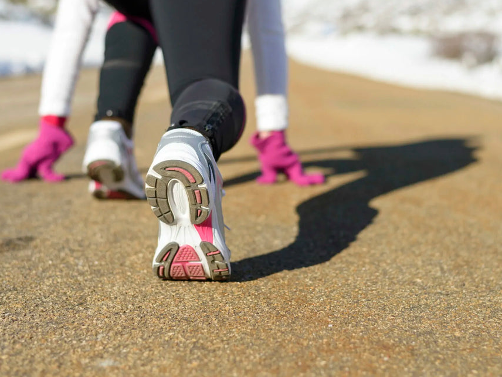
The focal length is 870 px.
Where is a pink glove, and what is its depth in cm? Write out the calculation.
Pixel: (281, 160)
Edges: (251, 137), (311, 184)
Size in pixels = sqrt((311 - 251)^2 + (184 - 137)^2) = 76 px
Physical size ≈ 14.4 cm
Depth = focal length * physical size / size in pixels = 870 * 14.4 / 76 = 164.8 cm
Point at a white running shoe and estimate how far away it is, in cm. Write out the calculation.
Pixel: (187, 209)
Edges: (179, 128), (196, 279)
Size in pixels = sqrt((196 - 179)^2 + (279 - 128)^2) = 152 px
Physical size ≈ 18.7 cm
Depth = focal length * physical size / size in pixels = 870 * 18.7 / 152 = 107.0 cm
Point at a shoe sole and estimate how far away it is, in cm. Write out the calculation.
Pixel: (198, 213)
Edges: (167, 160), (197, 280)
Size in pixels = sqrt((197 - 167)^2 + (280 - 160)^2) = 124 px
Physical size ≈ 15.3 cm
Depth = focal length * physical size / size in pixels = 870 * 15.3 / 124 = 107.3 cm
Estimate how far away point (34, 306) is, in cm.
107.3
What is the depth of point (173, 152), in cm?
106.3
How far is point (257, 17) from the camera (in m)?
1.564
